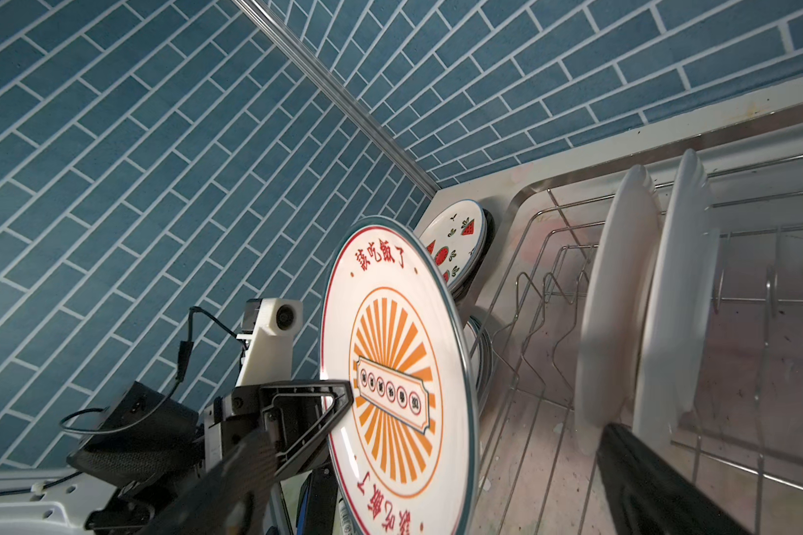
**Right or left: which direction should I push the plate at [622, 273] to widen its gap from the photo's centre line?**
right

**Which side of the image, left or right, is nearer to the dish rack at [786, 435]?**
right

